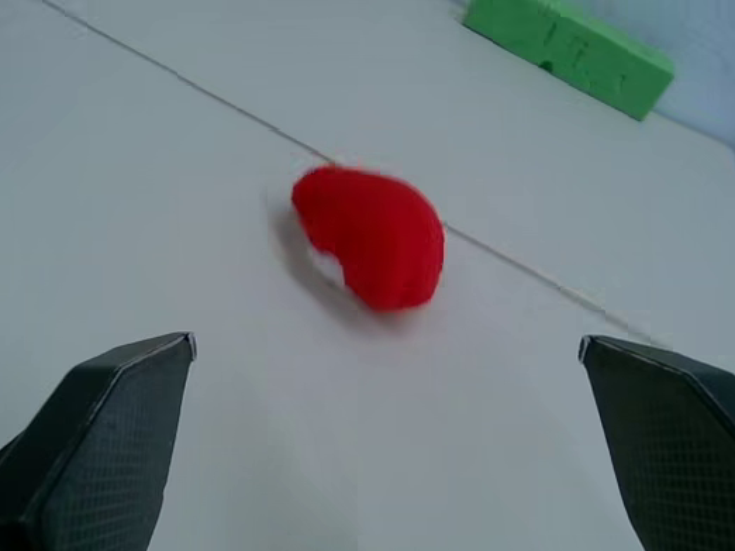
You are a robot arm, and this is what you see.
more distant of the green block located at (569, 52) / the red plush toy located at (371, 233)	the green block
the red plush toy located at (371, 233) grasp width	1.7 inches
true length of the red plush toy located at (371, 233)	2.7 inches
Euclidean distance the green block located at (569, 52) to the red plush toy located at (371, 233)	16.6 inches
